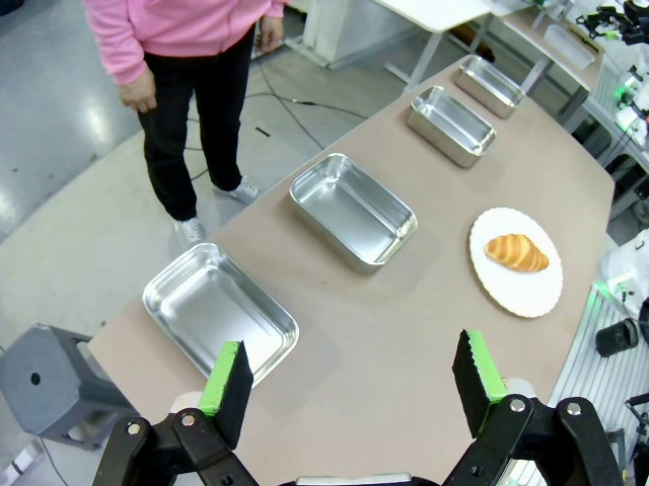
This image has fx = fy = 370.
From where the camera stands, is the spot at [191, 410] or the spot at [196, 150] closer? the spot at [191, 410]
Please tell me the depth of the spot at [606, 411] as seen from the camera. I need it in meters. roughly 0.68 meters
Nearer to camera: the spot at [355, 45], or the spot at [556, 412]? the spot at [556, 412]
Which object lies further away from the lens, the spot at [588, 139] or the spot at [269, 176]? the spot at [588, 139]
